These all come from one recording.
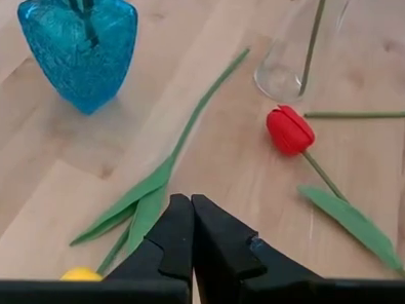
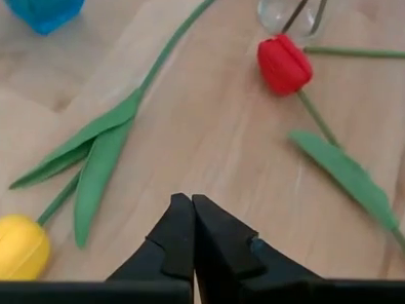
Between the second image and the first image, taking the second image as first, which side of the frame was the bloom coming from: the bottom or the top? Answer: The top.
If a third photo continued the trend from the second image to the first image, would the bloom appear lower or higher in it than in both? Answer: Lower.
